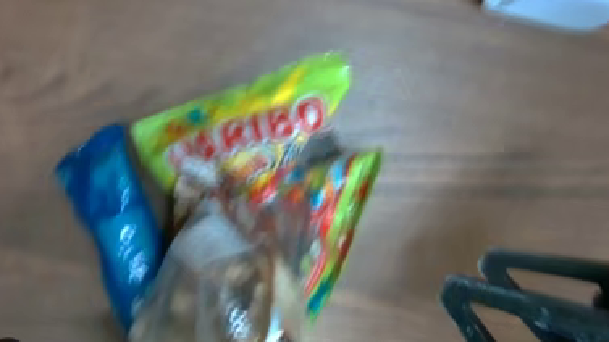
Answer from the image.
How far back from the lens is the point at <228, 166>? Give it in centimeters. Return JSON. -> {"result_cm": 30.9}
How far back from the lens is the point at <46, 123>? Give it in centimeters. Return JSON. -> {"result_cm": 34.5}
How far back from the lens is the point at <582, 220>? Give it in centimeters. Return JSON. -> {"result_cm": 39.7}
